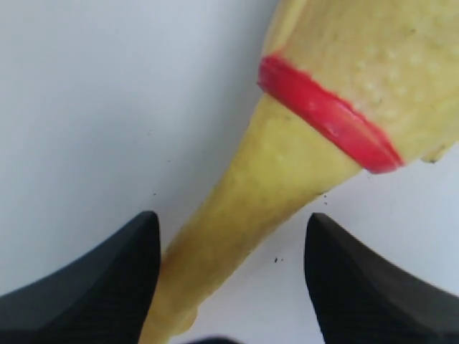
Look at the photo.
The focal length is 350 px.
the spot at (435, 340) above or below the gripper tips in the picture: Below.
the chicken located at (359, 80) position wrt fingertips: Right: 30 millimeters, then up: 61 millimeters, then back: 13 millimeters.
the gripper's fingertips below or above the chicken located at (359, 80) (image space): Below.
